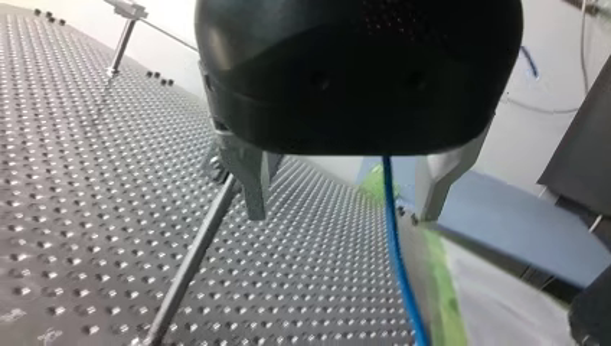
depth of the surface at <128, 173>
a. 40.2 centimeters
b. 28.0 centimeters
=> a
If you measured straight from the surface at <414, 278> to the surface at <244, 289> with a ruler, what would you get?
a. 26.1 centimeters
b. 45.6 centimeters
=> a
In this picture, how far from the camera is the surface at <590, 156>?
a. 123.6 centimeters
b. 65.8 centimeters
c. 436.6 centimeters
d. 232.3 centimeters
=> a
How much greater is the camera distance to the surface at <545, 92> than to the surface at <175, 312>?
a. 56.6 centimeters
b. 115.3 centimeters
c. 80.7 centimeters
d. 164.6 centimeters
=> b
